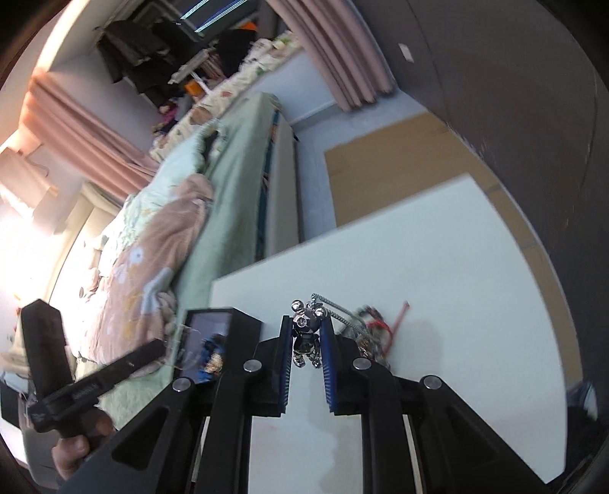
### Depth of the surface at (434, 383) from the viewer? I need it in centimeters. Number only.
6.0

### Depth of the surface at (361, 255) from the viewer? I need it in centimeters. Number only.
27.3

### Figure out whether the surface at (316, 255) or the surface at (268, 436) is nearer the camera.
surface at (268, 436)

